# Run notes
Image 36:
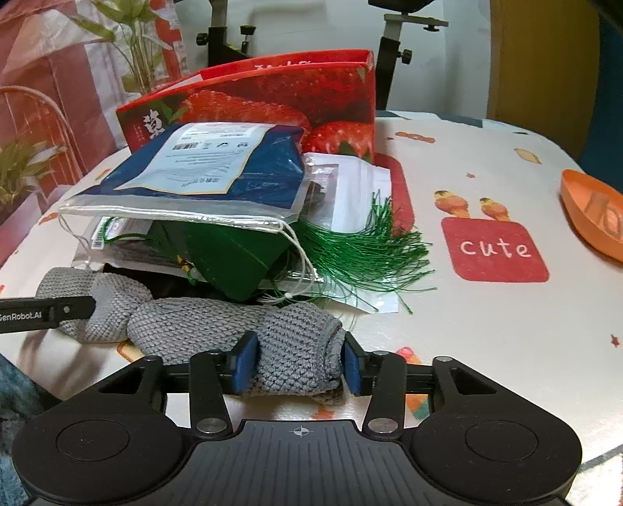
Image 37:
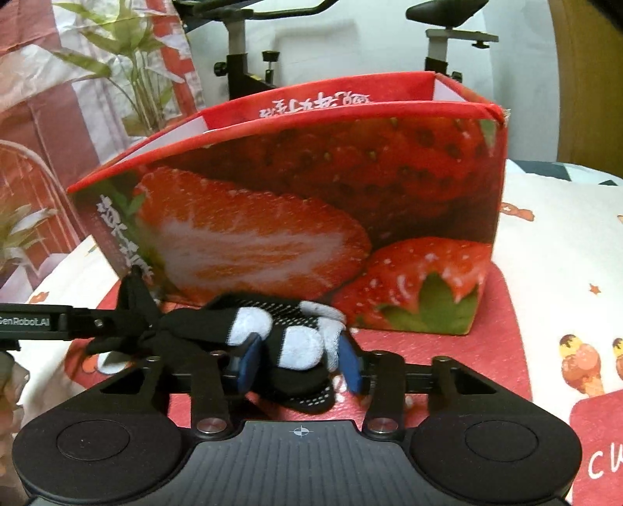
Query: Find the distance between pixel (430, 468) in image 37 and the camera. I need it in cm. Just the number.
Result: 4.1
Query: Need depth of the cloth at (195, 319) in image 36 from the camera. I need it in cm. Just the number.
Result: 15.1
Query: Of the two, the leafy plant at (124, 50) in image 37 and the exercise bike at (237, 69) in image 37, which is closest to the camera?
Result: leafy plant
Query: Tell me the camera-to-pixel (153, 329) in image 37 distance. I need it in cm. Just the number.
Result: 18.2
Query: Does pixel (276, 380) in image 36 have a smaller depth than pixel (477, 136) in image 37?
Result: no
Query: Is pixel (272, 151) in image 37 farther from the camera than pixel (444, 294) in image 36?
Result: no
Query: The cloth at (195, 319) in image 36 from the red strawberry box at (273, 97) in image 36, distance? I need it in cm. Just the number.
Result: 20.9
